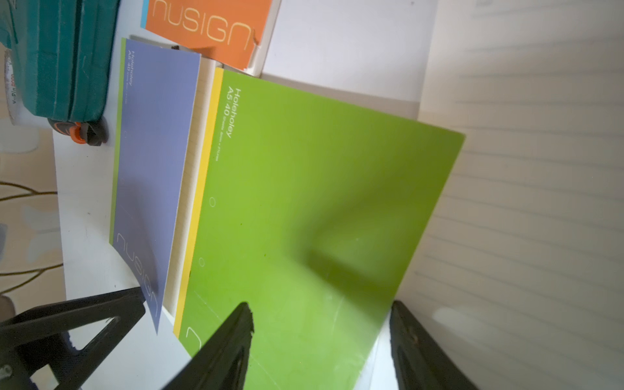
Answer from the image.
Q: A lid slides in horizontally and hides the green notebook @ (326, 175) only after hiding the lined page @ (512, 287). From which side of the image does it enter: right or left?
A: right
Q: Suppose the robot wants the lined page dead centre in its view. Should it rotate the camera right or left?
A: right
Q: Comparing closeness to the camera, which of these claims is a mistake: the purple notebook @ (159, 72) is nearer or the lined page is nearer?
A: the purple notebook is nearer
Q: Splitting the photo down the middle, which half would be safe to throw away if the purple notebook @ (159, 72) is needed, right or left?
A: right
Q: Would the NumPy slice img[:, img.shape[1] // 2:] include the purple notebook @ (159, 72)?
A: no
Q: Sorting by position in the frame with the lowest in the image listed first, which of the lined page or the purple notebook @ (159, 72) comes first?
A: the lined page
